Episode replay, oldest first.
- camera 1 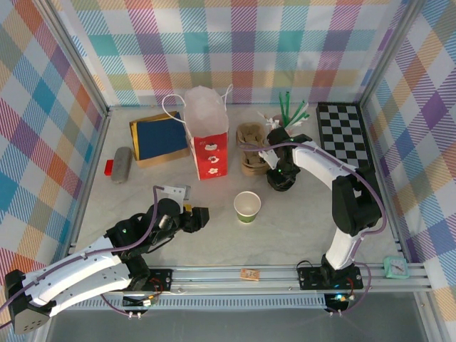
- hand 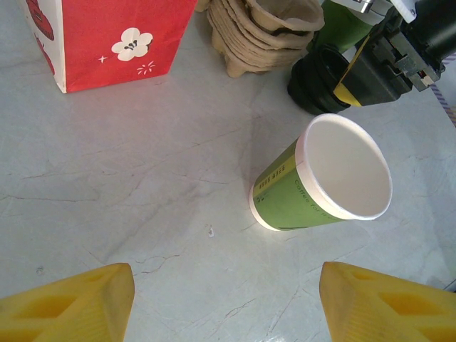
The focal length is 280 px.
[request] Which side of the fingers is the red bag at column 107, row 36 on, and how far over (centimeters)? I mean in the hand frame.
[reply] Around 9.2 centimeters to the left.
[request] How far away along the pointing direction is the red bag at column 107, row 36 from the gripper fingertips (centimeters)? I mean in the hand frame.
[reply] 17.5 centimeters forward.
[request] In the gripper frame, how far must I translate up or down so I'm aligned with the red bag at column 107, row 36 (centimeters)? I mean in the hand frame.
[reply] Moving 7.3 centimeters up aligns it.
